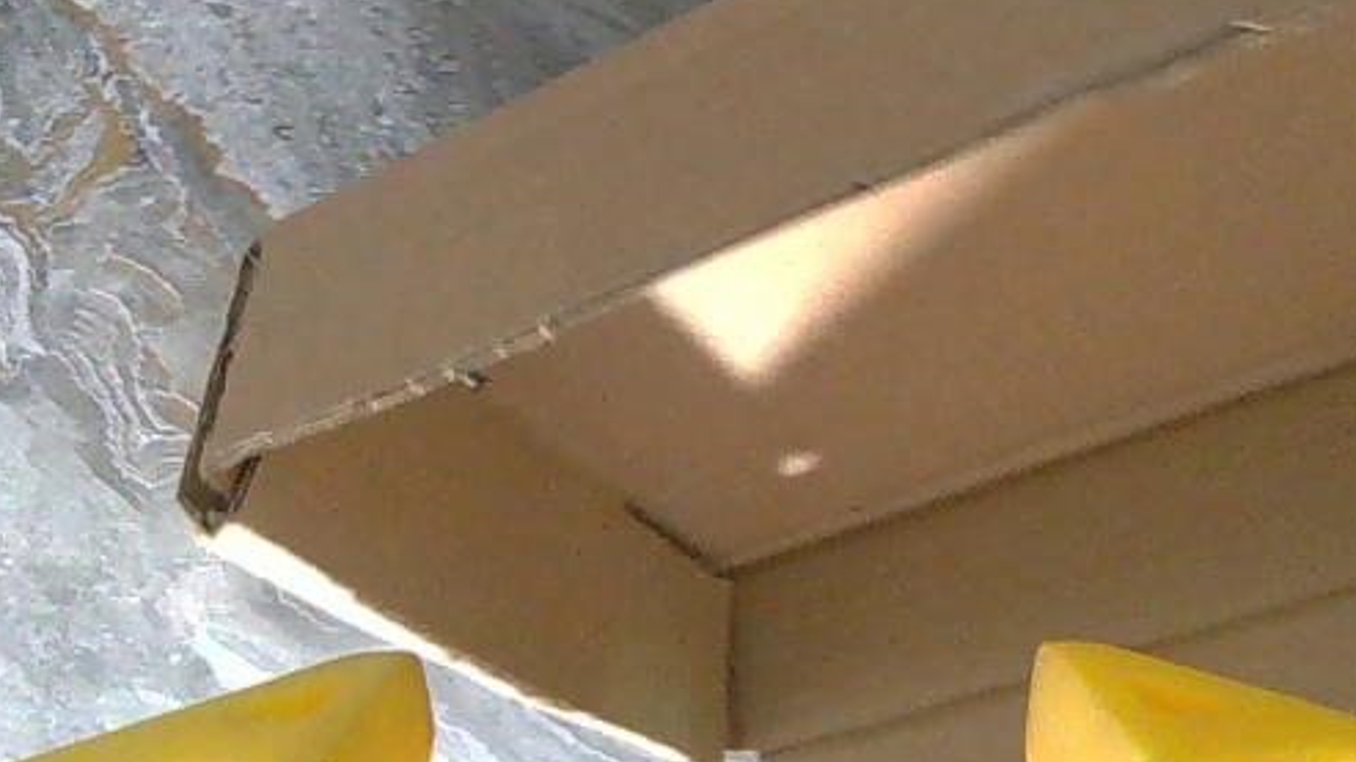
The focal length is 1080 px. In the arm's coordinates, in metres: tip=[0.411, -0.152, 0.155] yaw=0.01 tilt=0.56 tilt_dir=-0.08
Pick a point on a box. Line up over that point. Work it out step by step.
Box: at (1071, 262)
Where the gripper would land: (327, 190)
Offset right in the image ≈ 0.118 m
Offset up in the image ≈ -0.017 m
Image right, in the arm's axes = (cos(yaw), sin(yaw)) = (cos(0.01), sin(0.01)) = (1.000, 0.010)
Image up, in the arm's axes = (-sin(yaw), cos(yaw)) = (-0.010, 1.000)
Move = offset right * image right + offset up * image up = 0.118 * (1.000, 0.010) + (-0.017) * (-0.010, 1.000) = (0.118, -0.016) m
Goal = tip + move = (0.411, -0.152) + (0.118, -0.016) = (0.529, -0.168) m
Length of the move = sqrt(0.118^2 + (-0.016)^2) = 0.119 m
Already lined up (within 0.02 m)? 0.119 >= 0.02, so no
